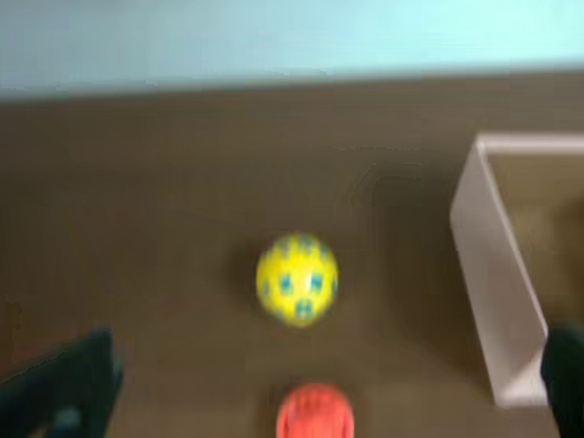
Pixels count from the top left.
Query: gripper to the yellow ball: go left or go right?
Result: left
